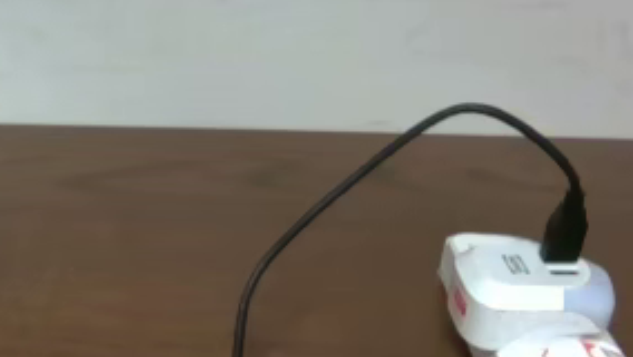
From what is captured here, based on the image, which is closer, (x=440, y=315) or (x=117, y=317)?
(x=117, y=317)

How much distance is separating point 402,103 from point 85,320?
0.35 meters

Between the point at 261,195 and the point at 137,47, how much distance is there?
0.17m

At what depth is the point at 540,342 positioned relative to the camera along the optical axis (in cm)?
35.1

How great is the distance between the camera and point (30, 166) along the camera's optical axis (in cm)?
53.8

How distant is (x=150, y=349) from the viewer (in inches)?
14.29

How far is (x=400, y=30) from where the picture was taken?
602 millimetres

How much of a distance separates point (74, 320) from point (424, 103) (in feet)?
1.19

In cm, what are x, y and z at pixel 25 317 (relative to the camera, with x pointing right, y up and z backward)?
(-16.0, -7.6, -37.6)

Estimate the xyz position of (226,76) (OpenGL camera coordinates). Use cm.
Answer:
(-7.7, 8.4, -60.6)

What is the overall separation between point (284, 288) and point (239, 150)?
0.19 metres

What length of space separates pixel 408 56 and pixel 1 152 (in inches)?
13.33

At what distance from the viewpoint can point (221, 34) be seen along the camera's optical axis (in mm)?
591

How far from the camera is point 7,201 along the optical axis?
48.6cm

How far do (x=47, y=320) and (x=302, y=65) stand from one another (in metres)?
0.32

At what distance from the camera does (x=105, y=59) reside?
591 millimetres

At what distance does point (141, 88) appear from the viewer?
0.60 meters

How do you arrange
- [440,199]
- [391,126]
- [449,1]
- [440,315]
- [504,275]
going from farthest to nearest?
1. [391,126]
2. [449,1]
3. [440,199]
4. [440,315]
5. [504,275]

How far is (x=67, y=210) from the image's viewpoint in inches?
19.00

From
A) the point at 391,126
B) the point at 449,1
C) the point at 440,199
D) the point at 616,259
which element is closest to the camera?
the point at 616,259

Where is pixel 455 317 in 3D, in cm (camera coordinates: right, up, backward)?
(6.7, -6.9, -36.5)

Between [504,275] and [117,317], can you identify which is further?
[117,317]

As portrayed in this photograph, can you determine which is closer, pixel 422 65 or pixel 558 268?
pixel 558 268
